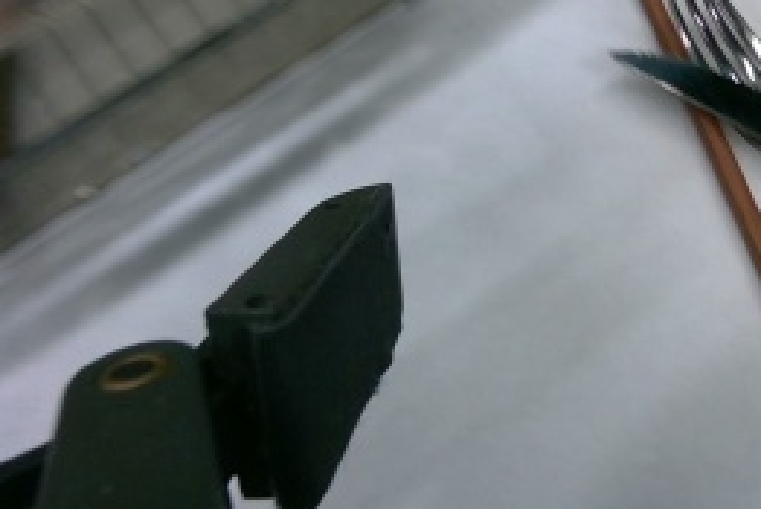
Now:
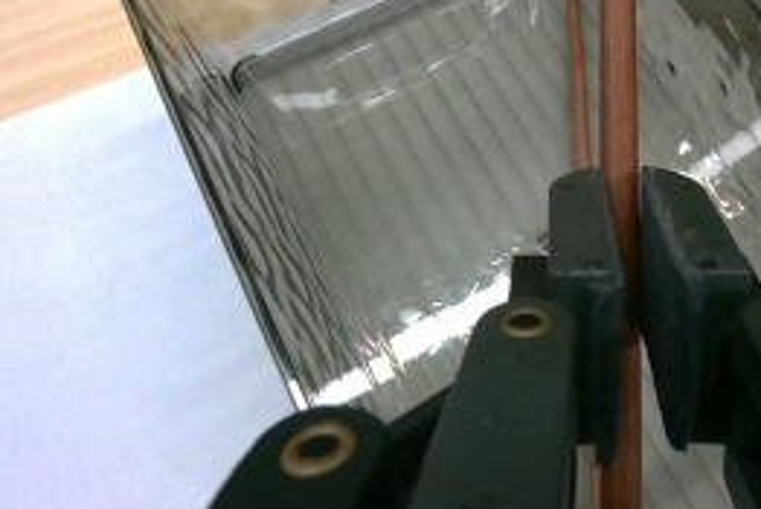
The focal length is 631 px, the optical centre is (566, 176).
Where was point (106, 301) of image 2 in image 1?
out of view
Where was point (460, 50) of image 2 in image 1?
out of view
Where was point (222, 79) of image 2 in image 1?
out of view
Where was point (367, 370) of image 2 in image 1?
out of view
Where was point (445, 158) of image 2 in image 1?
out of view
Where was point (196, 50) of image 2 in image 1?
out of view
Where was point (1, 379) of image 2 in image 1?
out of view
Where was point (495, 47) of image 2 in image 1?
out of view
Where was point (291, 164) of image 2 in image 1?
out of view
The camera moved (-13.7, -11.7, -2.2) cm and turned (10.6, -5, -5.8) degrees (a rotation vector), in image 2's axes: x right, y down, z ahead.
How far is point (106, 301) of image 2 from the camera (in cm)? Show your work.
Match in image 1: out of view, so can't triangulate
Depth ~ 21.4 cm
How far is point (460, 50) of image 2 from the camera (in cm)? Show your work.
Match in image 1: out of view, so can't triangulate
Depth ~ 25.9 cm
